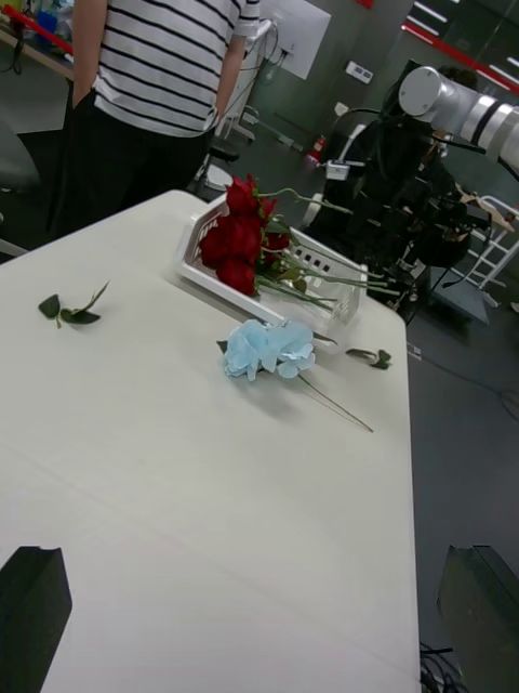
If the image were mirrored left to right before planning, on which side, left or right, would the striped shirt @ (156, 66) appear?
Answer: right
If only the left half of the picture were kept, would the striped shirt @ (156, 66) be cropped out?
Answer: no
